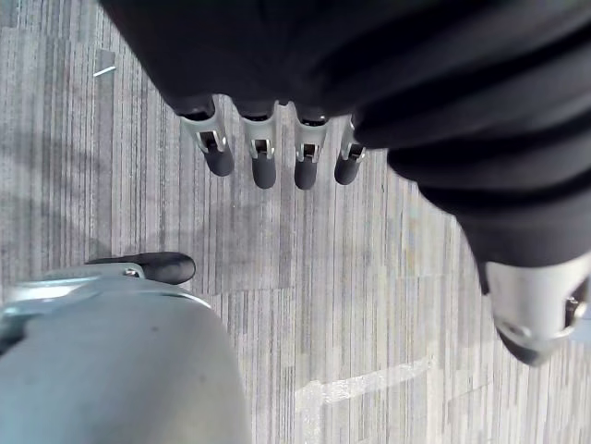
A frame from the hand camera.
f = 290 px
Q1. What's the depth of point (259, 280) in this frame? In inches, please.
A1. 27.2 in

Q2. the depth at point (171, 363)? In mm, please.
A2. 174 mm

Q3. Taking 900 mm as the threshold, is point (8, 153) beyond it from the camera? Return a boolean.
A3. False

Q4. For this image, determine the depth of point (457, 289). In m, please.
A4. 1.082 m

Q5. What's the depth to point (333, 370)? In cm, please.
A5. 80.9 cm

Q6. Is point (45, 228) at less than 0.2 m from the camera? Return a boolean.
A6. False

